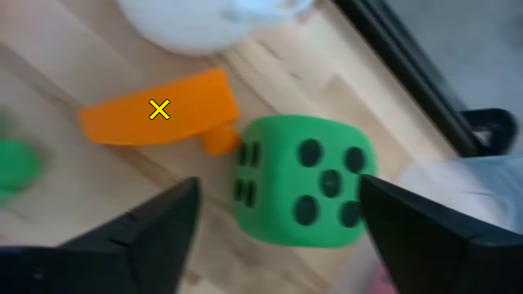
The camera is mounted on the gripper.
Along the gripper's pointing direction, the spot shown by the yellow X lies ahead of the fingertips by 7.5 cm.
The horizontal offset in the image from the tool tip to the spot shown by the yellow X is 7.7 cm to the left.
